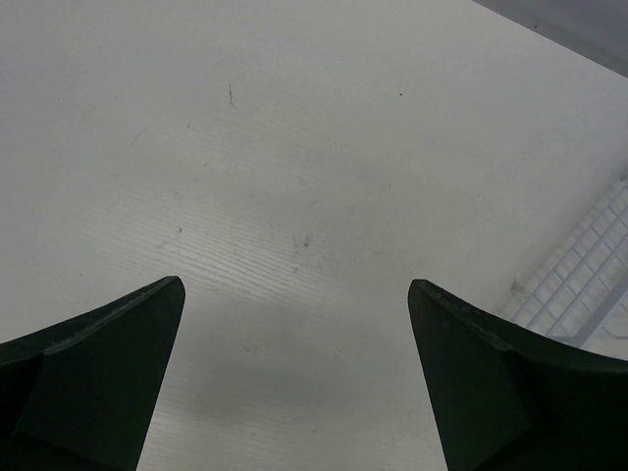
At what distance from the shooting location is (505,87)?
14.23 inches

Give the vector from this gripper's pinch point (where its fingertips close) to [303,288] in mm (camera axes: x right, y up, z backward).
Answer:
(1, -19, -146)

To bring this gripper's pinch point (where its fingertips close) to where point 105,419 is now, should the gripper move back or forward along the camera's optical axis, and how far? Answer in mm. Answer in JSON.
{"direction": "back", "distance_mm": 55}

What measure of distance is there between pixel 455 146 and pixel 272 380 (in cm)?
25.2

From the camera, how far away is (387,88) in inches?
13.18

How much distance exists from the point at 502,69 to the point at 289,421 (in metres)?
0.367

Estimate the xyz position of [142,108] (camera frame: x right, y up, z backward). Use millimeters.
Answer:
(-127, 101, -290)

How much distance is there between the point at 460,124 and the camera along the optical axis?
345mm

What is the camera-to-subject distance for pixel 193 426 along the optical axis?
26.6 cm

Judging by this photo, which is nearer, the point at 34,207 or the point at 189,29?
the point at 34,207

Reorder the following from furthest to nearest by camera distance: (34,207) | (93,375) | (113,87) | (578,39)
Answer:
(578,39) > (113,87) > (34,207) > (93,375)

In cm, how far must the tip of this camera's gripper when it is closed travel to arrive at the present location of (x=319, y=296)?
15.1

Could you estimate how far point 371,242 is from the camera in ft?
1.024

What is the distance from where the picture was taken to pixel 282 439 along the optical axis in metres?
0.277

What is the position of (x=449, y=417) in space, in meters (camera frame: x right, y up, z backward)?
(0.040, -0.050, -0.108)

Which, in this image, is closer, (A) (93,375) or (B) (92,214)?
(A) (93,375)

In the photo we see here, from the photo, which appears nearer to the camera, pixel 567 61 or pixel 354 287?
pixel 354 287

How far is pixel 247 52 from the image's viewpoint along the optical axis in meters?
0.313

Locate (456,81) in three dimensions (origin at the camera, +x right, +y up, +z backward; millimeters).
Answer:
(135, 147, -351)

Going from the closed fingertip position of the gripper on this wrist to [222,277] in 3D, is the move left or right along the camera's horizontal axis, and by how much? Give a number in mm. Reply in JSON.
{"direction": "left", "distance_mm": 60}

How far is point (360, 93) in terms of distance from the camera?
32.9 cm

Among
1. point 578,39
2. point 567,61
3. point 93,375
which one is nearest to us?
point 93,375

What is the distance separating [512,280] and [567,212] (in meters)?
0.091

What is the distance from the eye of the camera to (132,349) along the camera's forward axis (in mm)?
108

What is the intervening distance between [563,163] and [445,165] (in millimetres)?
127

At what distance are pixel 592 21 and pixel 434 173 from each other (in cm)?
26.2

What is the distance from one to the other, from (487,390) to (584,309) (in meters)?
0.337
